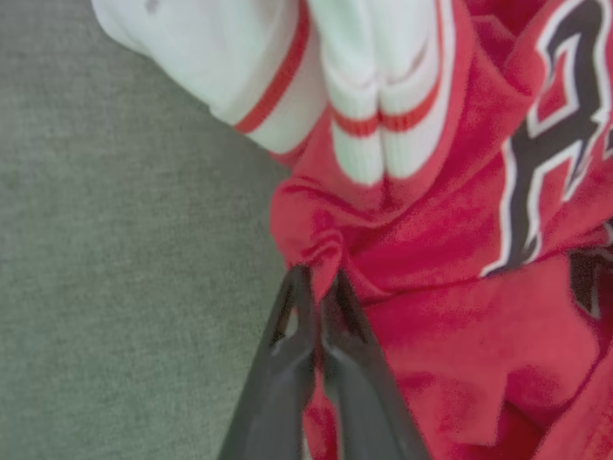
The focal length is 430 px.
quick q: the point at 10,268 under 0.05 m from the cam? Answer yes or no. No
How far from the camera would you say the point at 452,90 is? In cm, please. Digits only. 7.7
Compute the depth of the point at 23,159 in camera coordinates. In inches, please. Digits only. 4.1
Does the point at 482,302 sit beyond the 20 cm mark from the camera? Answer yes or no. No
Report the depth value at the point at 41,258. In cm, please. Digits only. 10.7
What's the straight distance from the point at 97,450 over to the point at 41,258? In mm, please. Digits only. 55
